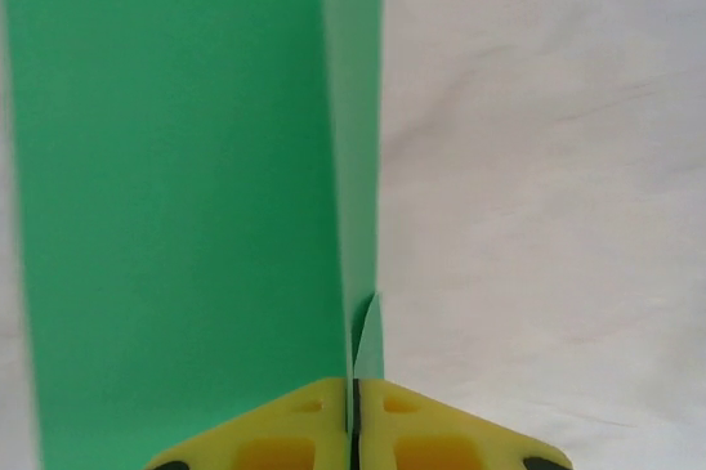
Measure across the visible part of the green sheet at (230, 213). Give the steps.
Physical size ≈ 20.9 cm
Endpoints: (21, 213), (372, 213)
Size in pixels = 372 − 21 = 351 px
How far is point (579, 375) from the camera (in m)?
0.278
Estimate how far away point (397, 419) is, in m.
0.074
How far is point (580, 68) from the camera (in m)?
0.306
